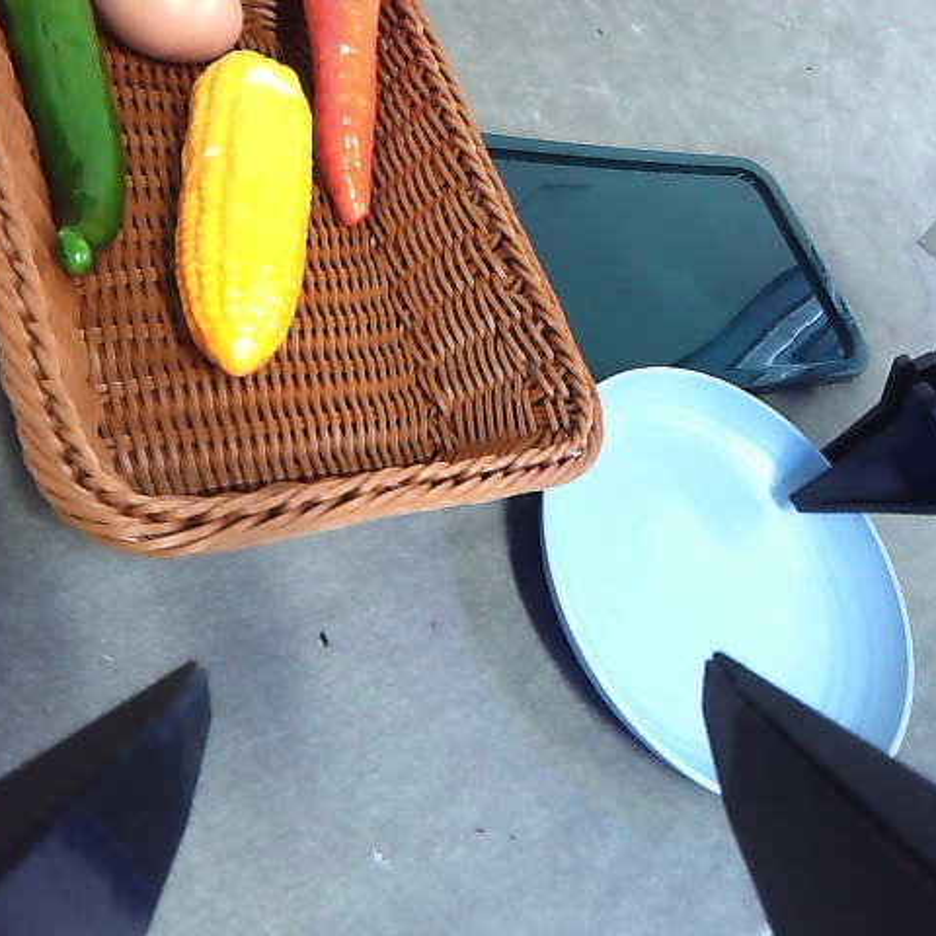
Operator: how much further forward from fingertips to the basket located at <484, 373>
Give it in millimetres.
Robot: Approx. 239 mm
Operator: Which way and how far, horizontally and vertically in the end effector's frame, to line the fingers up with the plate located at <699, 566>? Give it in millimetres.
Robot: Right by 110 mm, down by 115 mm
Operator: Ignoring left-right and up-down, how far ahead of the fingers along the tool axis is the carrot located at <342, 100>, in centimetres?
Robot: Approx. 30 cm
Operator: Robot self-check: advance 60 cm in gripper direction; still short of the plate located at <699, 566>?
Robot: No
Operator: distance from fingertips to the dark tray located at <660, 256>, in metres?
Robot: Approx. 0.42 m
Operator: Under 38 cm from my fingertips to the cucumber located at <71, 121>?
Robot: Yes
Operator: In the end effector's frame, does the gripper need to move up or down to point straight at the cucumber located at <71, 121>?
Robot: Up
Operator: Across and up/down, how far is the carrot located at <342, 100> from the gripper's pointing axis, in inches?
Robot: Left by 2 in, up by 3 in
